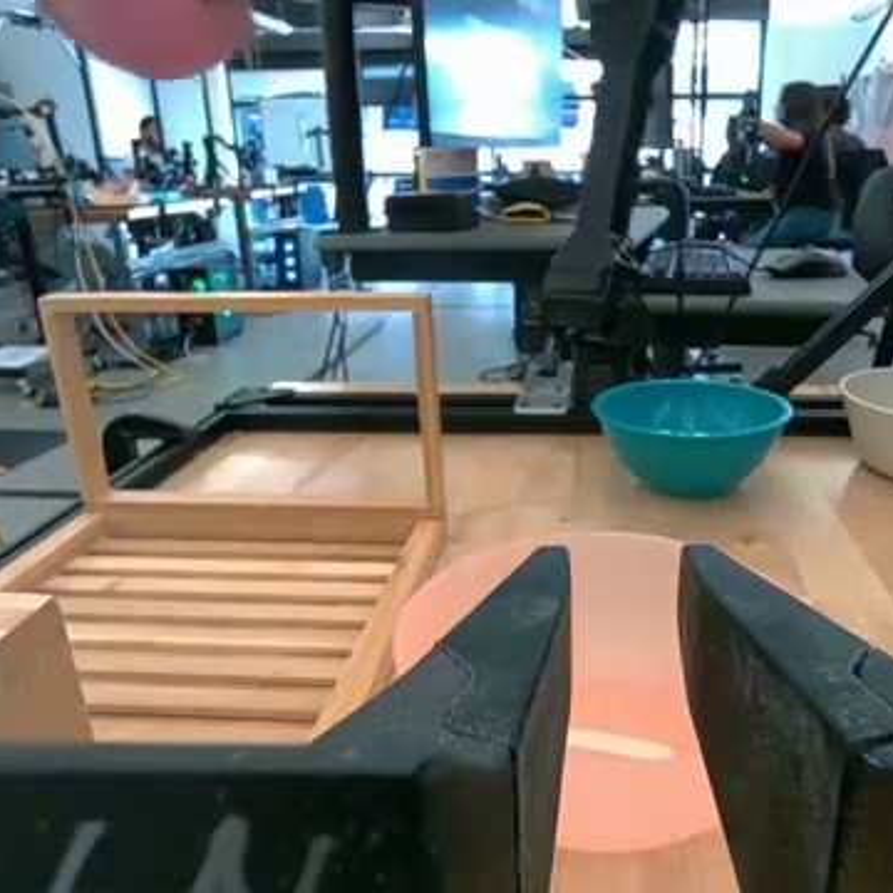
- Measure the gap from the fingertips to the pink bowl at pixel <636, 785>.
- 24.7 centimeters.
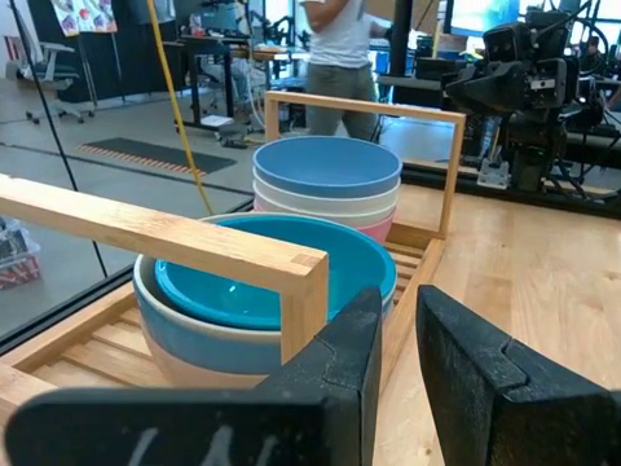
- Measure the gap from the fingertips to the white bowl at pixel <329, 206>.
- 26.9 centimeters.
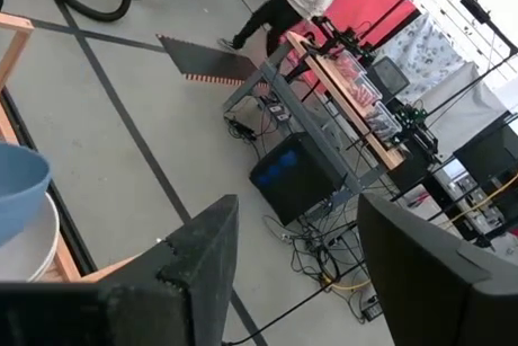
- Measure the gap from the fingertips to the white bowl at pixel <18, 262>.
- 38.8 centimeters.
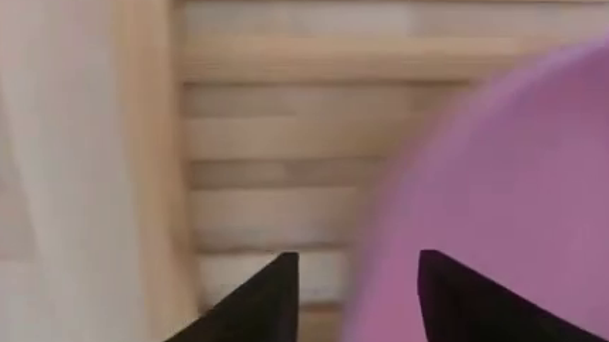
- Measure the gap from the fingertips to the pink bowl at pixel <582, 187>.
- 12.6 centimeters.
